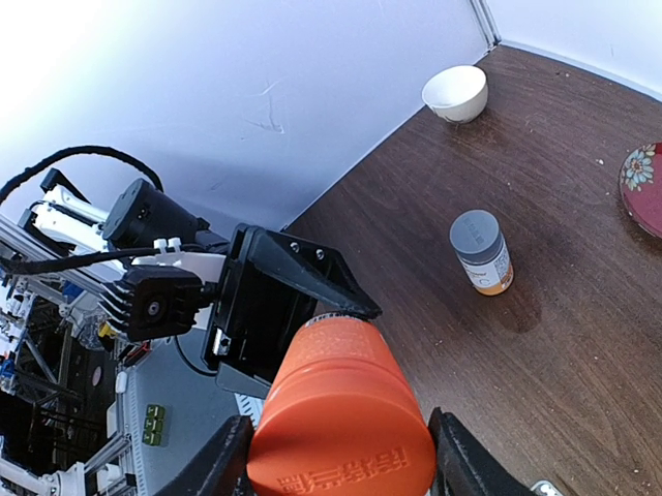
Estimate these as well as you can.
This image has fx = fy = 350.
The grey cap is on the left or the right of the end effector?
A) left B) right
B) right

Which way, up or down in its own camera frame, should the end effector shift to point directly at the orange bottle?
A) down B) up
B) up

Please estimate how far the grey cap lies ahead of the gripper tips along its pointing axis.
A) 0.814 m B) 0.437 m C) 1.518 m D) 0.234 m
D) 0.234 m

